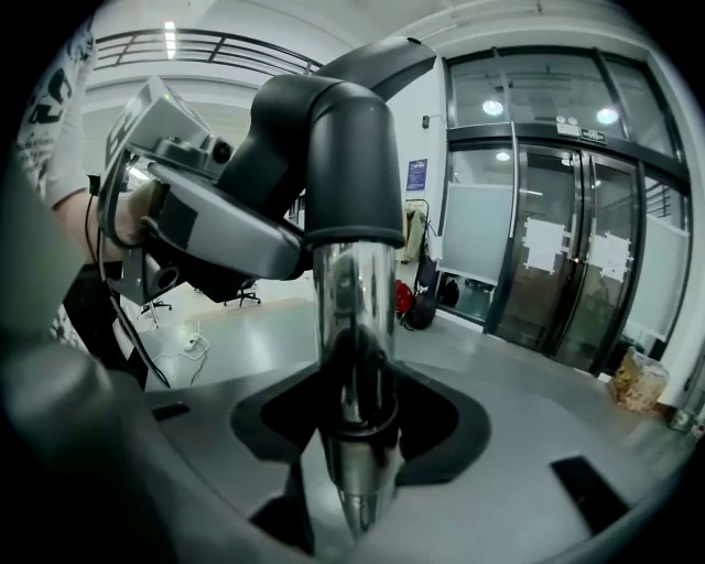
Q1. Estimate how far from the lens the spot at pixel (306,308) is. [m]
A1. 2.293 m.

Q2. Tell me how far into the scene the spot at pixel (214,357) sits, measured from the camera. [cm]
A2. 108.4 cm.

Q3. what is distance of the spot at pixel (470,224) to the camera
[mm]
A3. 1961 mm.

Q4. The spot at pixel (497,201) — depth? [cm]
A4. 164.8 cm.

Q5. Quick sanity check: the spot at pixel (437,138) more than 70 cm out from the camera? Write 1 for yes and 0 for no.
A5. 1

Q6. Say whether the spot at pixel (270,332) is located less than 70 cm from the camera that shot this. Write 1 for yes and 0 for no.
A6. 0

